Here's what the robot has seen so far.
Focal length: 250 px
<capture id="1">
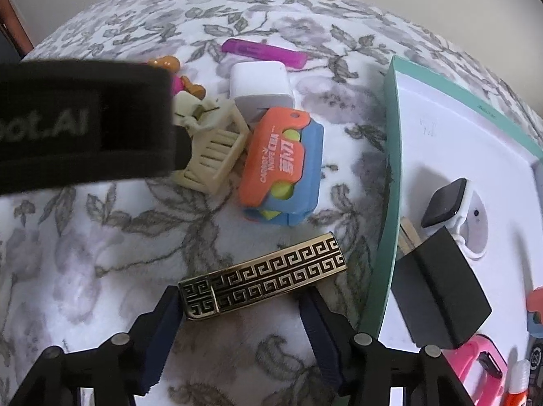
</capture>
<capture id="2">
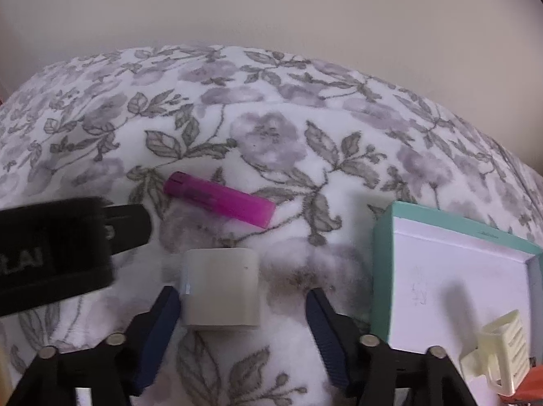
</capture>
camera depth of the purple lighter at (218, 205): 0.167 meters
